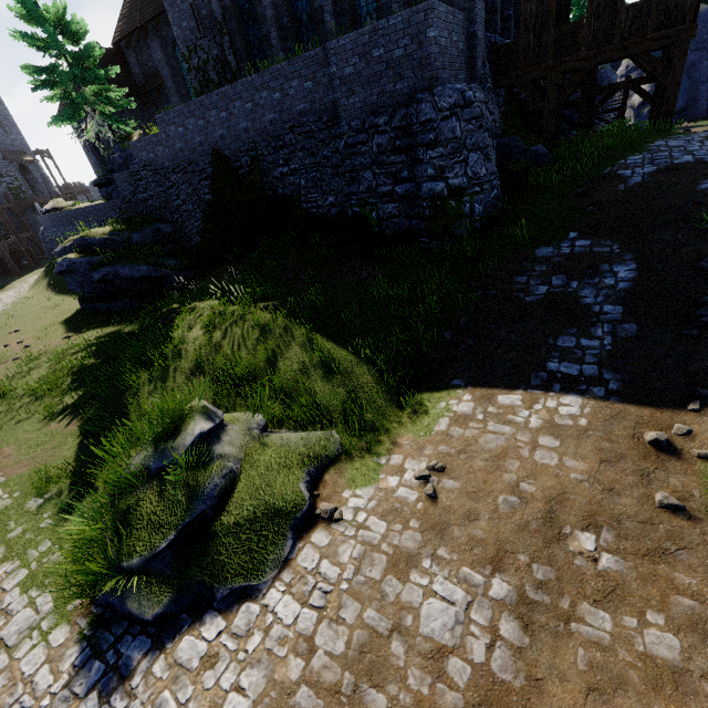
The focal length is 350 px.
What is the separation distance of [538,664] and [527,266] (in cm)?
798

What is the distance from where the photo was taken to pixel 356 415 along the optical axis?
7.74 m

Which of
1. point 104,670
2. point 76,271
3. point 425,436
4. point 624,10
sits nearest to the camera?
point 104,670

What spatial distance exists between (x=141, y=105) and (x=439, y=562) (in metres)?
34.4

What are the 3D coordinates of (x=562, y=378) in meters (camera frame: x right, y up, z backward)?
(3.91, -0.47, -6.64)

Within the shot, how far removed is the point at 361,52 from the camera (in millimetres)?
10844

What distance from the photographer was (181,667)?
14.6ft

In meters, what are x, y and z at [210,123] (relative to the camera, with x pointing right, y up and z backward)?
(-6.14, 9.89, -15.17)

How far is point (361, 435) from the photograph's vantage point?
7332mm

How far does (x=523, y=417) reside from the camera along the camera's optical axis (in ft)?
20.5

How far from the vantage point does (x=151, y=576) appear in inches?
200

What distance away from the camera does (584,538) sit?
4.55m

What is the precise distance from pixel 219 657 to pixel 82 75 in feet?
87.0

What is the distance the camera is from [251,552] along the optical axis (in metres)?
5.33

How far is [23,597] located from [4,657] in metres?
0.90

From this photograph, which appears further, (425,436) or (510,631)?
(425,436)

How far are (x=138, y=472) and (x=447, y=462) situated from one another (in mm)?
5202

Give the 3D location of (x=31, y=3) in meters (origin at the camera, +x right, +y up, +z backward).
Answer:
(-15.23, 16.54, -16.72)

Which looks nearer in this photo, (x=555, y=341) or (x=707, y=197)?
(x=555, y=341)

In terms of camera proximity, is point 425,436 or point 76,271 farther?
point 76,271

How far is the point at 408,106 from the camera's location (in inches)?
432

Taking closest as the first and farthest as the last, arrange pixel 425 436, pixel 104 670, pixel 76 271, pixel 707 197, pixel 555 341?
pixel 104 670 < pixel 425 436 < pixel 555 341 < pixel 707 197 < pixel 76 271

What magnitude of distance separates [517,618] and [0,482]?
1100 centimetres
